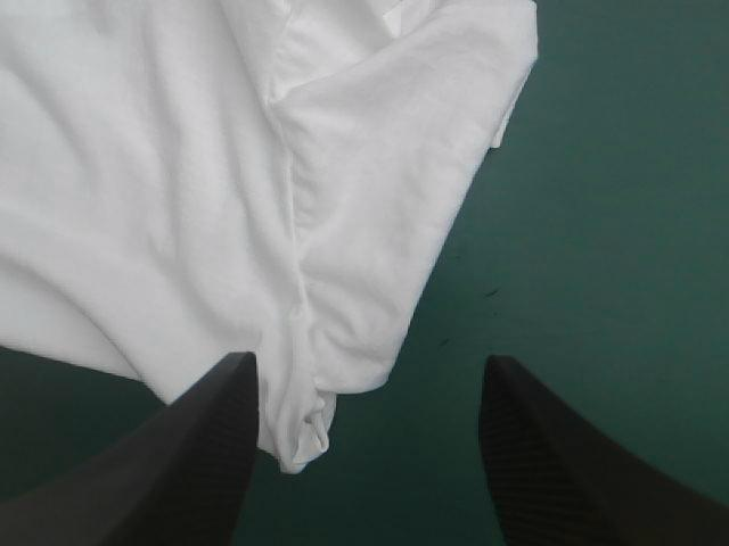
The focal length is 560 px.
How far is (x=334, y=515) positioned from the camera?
10.58 inches

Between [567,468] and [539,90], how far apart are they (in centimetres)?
21.5

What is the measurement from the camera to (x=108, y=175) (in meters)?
0.26

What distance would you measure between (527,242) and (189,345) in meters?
0.16

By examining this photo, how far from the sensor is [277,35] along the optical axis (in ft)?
0.84

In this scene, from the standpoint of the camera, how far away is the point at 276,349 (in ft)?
0.85

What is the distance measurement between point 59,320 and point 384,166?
166 millimetres

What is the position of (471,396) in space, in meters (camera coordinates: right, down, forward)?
(0.051, 0.070, 0.265)

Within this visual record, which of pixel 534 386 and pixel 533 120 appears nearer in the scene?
pixel 534 386

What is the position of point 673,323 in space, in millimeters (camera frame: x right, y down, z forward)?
(143, 35, 261)

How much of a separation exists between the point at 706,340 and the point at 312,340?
0.592 feet

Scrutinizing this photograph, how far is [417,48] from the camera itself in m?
0.24

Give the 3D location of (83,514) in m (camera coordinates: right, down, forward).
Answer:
(-0.031, 0.030, 0.064)

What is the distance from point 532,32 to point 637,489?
21.5 cm

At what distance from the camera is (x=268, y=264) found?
0.26 m

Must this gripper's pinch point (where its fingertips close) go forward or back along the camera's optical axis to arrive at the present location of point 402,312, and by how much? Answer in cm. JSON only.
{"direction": "forward", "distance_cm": 11.5}

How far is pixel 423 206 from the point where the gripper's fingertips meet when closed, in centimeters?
13.1

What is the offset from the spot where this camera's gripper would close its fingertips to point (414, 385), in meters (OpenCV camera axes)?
(0.023, 0.033, 0.143)

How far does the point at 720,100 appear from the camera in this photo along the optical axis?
0.841ft

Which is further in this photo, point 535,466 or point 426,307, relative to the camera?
point 426,307

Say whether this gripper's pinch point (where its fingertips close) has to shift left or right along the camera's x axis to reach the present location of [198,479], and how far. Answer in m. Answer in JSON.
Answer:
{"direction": "left", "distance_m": 0.026}

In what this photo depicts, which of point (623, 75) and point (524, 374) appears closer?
point (524, 374)

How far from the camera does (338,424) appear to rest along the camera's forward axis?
26.7 centimetres

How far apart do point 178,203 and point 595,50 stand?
202mm

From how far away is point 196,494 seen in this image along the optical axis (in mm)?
84
